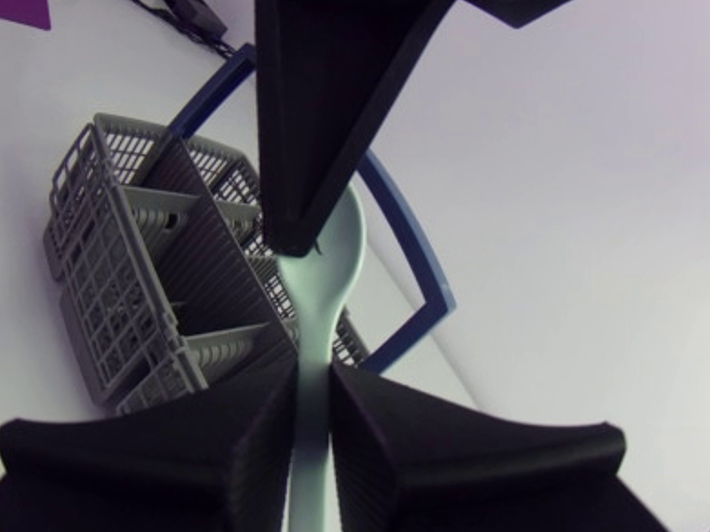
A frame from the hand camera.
which is deeper the point at (206, 347) or the point at (126, 68)
Options: the point at (126, 68) | the point at (206, 347)
Answer: the point at (126, 68)
If I drew a straight line from the handle at (313, 436) to the point at (206, 347), how long would it be?
Options: 12.3 cm | 5.7 cm | 2.7 cm | 1.2 cm
Answer: 12.3 cm
Please compare the point at (164, 118) and the point at (540, 249) and say which is nearer to the camera.
Options: the point at (164, 118) | the point at (540, 249)
Answer: the point at (164, 118)
Distance of the handle at (313, 436) from the lens?
Options: 25.3 cm | 9.6 cm | 15.6 cm | 41.2 cm
Answer: 9.6 cm
Guess how far the point at (656, 373) is from the lens.
Options: 58.6 cm | 28.7 cm
Answer: 58.6 cm
Estimate, in the real 3D scene, the distance from the point at (425, 173) to the point at (102, 2).
Options: 75.1 cm | 157.7 cm
Answer: 75.1 cm
Determine whether the point at (425, 173) is located at a distance greater than 38 cm from the camera.
Options: No | Yes
Answer: Yes
